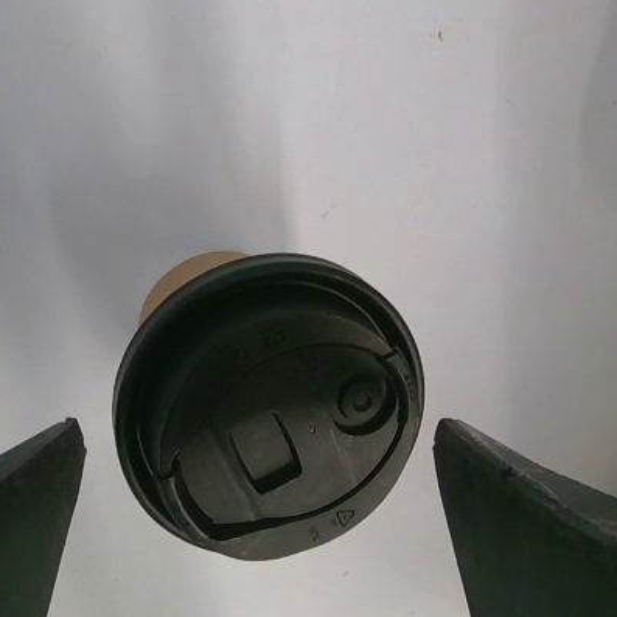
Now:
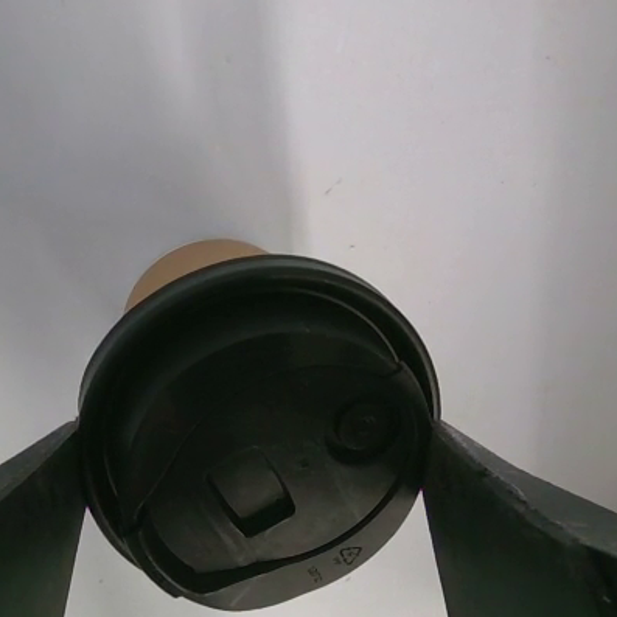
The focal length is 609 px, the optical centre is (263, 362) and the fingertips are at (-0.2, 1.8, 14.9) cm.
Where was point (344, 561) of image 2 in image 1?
[339, 523]
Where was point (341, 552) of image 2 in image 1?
[337, 514]
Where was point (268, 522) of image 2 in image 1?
[277, 482]
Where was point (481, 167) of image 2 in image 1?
[453, 192]
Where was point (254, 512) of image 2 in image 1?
[265, 474]
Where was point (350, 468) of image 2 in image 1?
[350, 437]
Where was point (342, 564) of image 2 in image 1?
[338, 525]
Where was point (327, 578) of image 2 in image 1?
[324, 537]
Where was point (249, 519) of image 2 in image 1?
[260, 480]
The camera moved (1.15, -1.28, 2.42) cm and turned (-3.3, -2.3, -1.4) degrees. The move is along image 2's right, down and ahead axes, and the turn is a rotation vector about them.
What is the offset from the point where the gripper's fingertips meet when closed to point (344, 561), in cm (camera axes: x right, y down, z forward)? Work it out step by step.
In image 1: (339, 523)
Lens distortion: small
Corrected for the turn = (339, 523) rotated by (3.3, 2.3, 1.4) degrees = (359, 489)
Parallax in y = 489 - 561 = -72 px
Pixels from centre = 489 - 362 = 127 px
Depth = (focal length * move down - pixels from centre * move ahead) / parallax = (609 * (-1.28) - 127 * 2.42) / (-72) = (-779.52 - 307.34) / (-72) = -1086.86 / (-72) = 15.1 cm
Right of the camera = (x - centre x) * depth / focal length = (344 - 263) * 15.1 / 609 = 2.0 cm
Down from the camera = (y - centre y) * depth / focal length = (561 - 362) * 15.1 / 609 = 4.9 cm
Offset = (right, down, depth) - fingertips = (2.0, 4.9, 15.1) - (-0.2, 1.8, 14.9) = (2.2, 3.1, 0.2) cm
If I closed now, would that point be between the fingertips? no
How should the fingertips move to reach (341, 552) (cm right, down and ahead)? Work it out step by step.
In image 1: (337, 514)
Lens distortion: small
Corrected for the turn = (337, 514) rotated by (3.3, 2.3, 1.4) degrees = (358, 480)
Parallax in y = 480 - 552 = -72 px
Pixels from centre = 480 - 362 = 118 px
Depth = (focal length * move down - pixels from centre * move ahead) / parallax = (609 * (-1.28) - 118 * 2.42) / (-72) = (-779.52 - 285.56) / (-72) = -1065.08 / (-72) = 14.8 cm
Right of the camera = (x - centre x) * depth / focal length = (341 - 263) * 14.8 / 609 = 1.9 cm
Down from the camera = (y - centre y) * depth / focal length = (552 - 362) * 14.8 / 609 = 4.6 cm
Offset = (right, down, depth) - fingertips = (1.9, 4.6, 14.8) - (-0.2, 1.8, 14.9) = (2.1, 2.8, -0.1) cm
If I closed now, would that point be between the fingertips? no
